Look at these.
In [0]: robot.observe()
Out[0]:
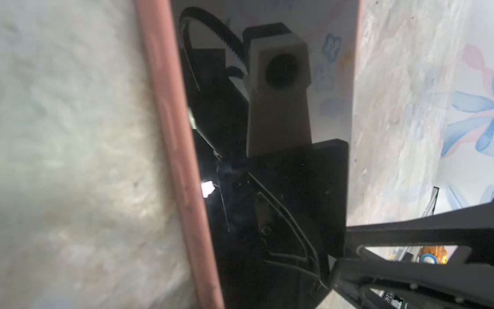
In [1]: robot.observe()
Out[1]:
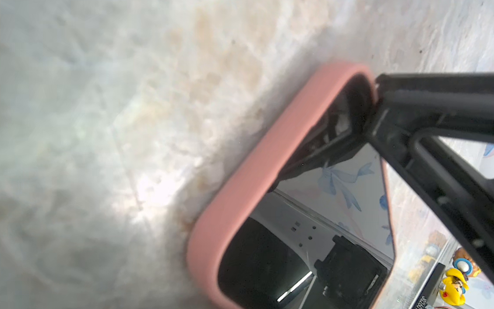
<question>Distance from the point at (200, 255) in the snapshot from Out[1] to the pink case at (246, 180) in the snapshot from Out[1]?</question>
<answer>1.9 cm.</answer>
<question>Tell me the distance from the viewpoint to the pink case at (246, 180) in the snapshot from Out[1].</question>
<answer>7.1 cm.</answer>
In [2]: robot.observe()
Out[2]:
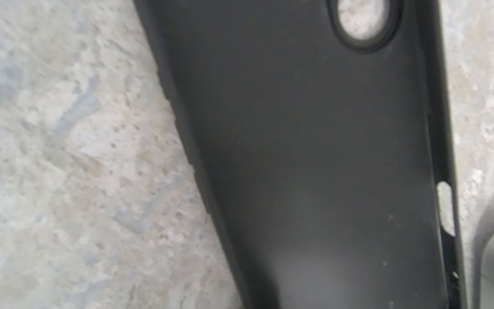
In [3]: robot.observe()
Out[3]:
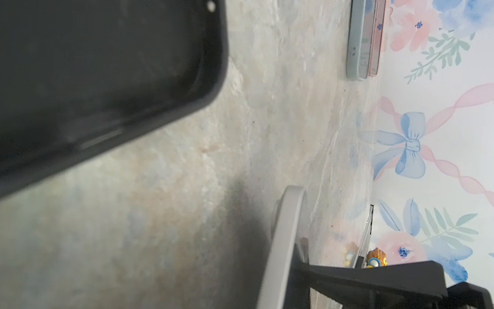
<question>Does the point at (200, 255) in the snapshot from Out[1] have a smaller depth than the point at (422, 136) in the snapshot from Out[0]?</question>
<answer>Yes.</answer>
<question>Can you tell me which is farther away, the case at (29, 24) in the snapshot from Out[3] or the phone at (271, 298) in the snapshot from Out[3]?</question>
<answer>The phone.</answer>
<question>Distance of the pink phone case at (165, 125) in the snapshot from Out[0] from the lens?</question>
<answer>7.0 cm.</answer>
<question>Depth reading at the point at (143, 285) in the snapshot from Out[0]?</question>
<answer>7.6 cm.</answer>
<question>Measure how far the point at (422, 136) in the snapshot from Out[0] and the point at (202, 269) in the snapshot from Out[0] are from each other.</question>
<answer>32.8 cm.</answer>
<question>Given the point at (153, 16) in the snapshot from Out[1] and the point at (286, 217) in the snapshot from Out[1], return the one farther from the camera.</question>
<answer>The point at (286, 217) in the snapshot from Out[1].</answer>
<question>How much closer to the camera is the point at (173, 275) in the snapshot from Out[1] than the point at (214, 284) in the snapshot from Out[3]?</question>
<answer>3.3 cm.</answer>
